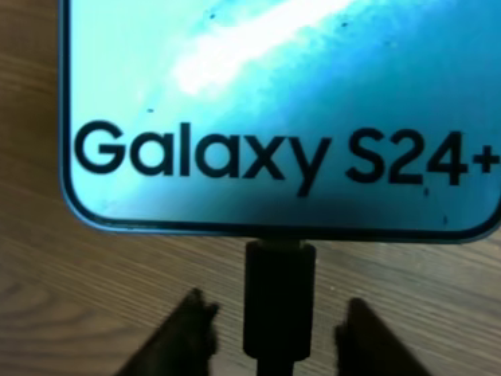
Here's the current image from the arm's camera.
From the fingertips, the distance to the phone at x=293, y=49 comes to 58 millimetres.
